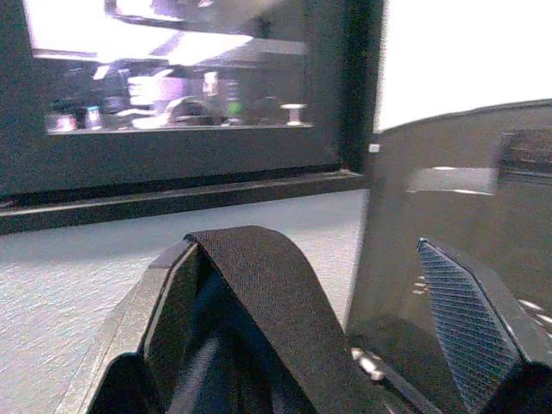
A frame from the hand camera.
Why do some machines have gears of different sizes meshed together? Meshing gears of different sizes trades speed for turning force, or the other way round.
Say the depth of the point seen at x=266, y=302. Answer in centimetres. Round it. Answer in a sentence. The depth of the point seen at x=266, y=302 is 11 cm.
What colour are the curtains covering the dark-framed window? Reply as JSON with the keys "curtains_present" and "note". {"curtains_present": false, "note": "No curtains cover the window; its glass is bare and shows reflections or a blurry view."}
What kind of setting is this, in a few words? Indoors, beside a dark-framed window
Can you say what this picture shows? A close, tilted view of dark gripper-like parts in front of a pale wall, with a dark-framed glass pane above and a see-through grey panel on the right.
